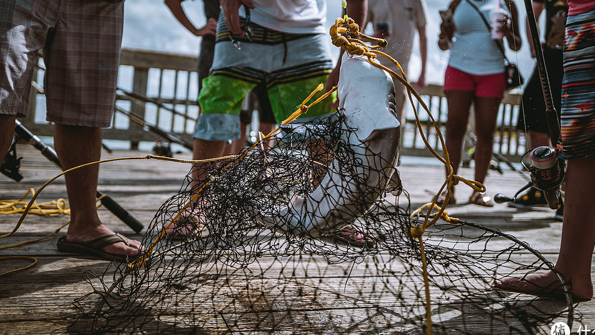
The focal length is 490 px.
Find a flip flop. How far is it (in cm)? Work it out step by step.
Position in the image: (96, 247)
Edge pixels: (56, 245), (136, 255)
Size in the image = √((136 - 56)² + (255 - 245)²) = 81 px
Real size ≈ 23.7 cm
Depth = focal length × real size / size in the image = 490 × 23.7 / 81 = 143.4 cm
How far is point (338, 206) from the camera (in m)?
0.975
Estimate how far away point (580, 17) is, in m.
1.279
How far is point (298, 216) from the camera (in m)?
1.025
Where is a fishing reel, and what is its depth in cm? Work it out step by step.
Position in the image: (542, 176)
Edge pixels: (515, 201), (555, 151)
Size in the image = √((555 - 515)² + (201 - 151)²) = 64 px
Real size ≈ 19.5 cm
Depth = focal length × real size / size in the image = 490 × 19.5 / 64 = 149.3 cm
